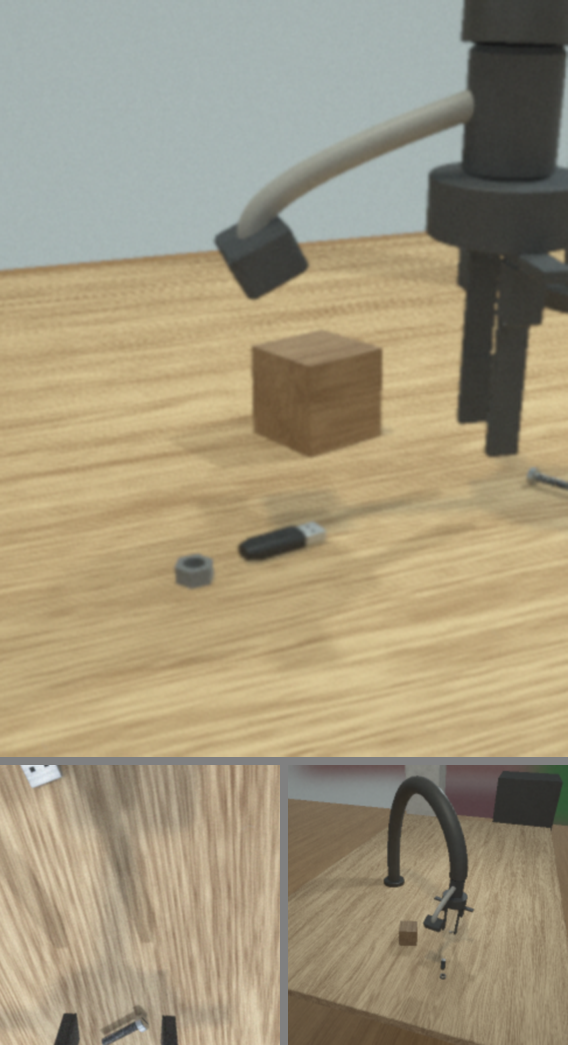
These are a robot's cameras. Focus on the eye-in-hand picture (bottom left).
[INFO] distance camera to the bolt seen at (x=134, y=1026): 17 centimetres
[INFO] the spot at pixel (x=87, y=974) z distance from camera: 16 centimetres
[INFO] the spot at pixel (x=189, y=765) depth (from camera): 11 centimetres
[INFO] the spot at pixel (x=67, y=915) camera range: 14 centimetres
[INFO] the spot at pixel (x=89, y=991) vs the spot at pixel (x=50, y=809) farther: the spot at pixel (x=89, y=991)
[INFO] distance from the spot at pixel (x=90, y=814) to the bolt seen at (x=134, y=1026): 12 centimetres
